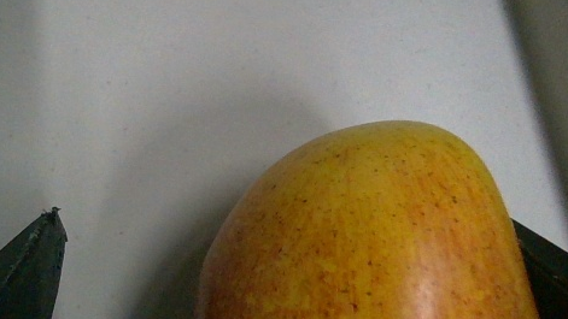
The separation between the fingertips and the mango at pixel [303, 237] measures 1.3 in.
